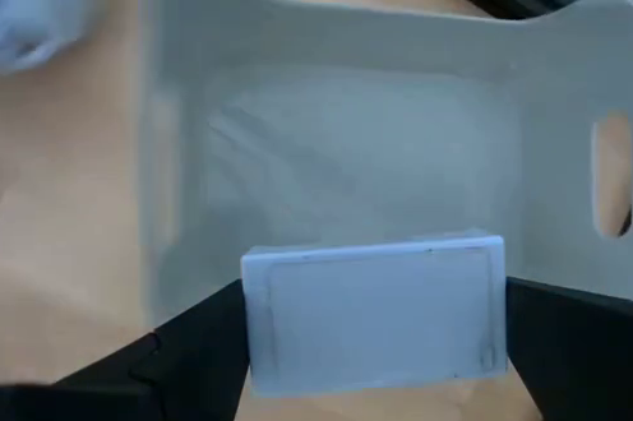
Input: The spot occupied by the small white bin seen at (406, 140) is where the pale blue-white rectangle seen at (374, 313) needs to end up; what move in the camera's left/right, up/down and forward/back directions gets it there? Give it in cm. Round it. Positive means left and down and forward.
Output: -3, -7, +13
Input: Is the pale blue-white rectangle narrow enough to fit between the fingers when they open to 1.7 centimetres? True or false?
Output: false
